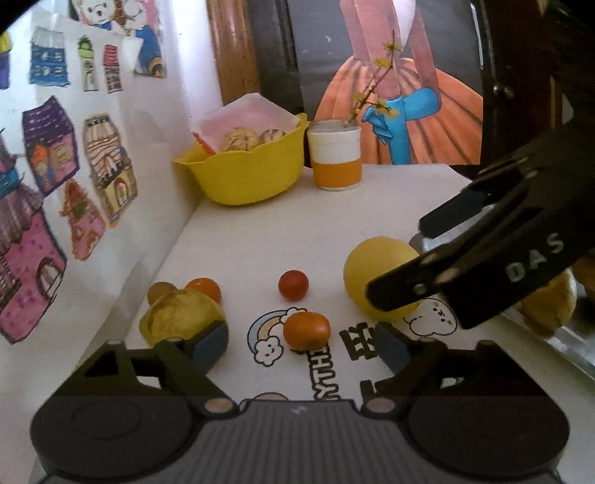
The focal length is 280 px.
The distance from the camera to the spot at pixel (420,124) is 70.1 centimeters.
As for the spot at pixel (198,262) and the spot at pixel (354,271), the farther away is the spot at pixel (198,262).
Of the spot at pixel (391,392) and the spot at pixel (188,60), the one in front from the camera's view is the spot at pixel (391,392).
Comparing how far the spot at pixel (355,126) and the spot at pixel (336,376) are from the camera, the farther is the spot at pixel (355,126).
